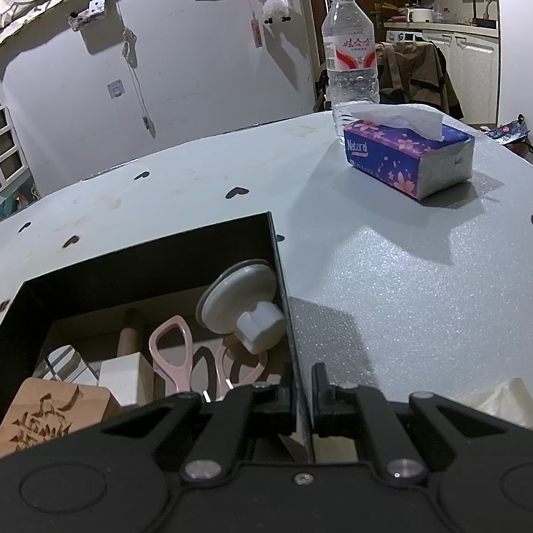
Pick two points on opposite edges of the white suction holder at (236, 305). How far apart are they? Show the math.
Physical size ≈ 4.4 cm
Opposite edges: (233, 333), (269, 265)
Size in the image = √((269 - 233)² + (333 - 265)²) = 77 px
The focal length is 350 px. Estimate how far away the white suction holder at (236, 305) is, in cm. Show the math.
Distance = focal length · physical size / size in the image = 350 · 4.4 / 77 = 20.0 cm
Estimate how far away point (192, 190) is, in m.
0.399
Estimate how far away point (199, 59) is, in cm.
88.9
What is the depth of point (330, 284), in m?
0.243
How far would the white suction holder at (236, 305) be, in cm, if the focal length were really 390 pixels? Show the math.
Distance = focal length · physical size / size in the image = 390 · 4.4 / 77 = 22.3 cm
